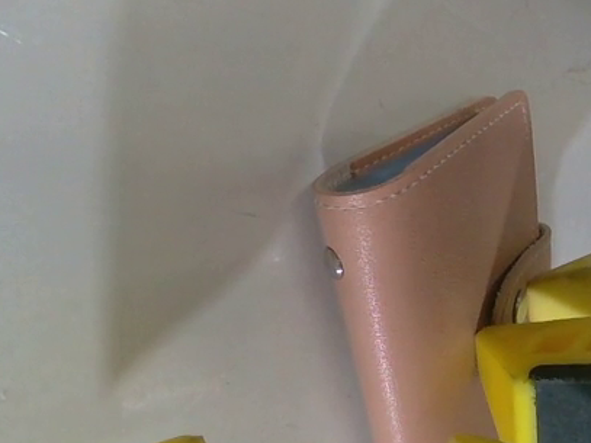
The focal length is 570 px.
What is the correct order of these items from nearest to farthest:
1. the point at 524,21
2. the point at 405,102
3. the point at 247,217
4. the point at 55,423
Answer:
the point at 55,423
the point at 247,217
the point at 405,102
the point at 524,21

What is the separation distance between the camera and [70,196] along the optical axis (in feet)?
0.29

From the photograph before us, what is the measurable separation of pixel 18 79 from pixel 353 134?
0.227ft

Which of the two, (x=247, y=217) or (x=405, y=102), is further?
(x=405, y=102)

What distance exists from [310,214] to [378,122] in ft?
0.10

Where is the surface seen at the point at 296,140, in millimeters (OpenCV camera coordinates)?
(0, -16, 118)

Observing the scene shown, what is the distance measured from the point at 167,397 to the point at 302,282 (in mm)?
37

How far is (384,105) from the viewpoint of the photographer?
0.13 meters

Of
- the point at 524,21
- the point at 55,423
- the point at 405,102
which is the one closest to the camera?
the point at 55,423

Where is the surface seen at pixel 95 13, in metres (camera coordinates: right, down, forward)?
(-0.030, -0.031, 0.089)

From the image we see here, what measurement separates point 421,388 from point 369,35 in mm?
80

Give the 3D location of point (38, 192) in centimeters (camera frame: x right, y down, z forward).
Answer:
(-3.8, -0.4, 8.6)

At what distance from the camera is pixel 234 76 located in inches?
4.20

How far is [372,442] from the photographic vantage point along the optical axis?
0.14 meters

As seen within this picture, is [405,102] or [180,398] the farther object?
[405,102]

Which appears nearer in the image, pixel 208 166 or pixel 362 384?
pixel 208 166

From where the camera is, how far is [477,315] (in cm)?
13.8

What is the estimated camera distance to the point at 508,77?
0.17 m

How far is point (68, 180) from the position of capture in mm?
89

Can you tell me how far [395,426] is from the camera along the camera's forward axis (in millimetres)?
127

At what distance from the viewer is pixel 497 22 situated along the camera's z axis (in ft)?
0.53

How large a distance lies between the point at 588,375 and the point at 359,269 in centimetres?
4.6

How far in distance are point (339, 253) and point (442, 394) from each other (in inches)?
1.80
